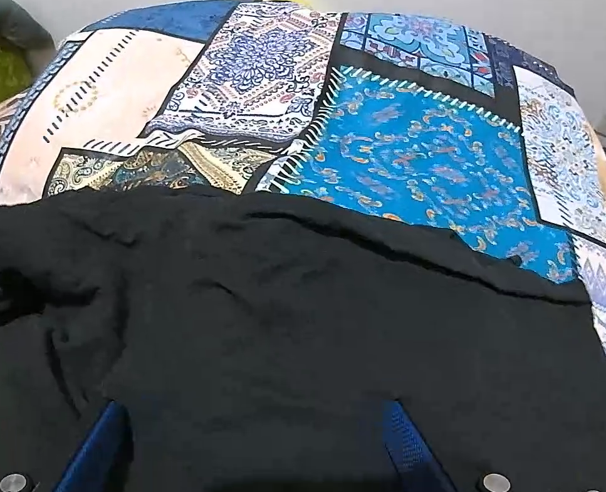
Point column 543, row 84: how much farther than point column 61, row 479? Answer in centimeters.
36.3 centimeters.
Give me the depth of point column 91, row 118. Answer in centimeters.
35.8 centimeters.
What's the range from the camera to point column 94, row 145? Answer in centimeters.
33.8 centimeters.
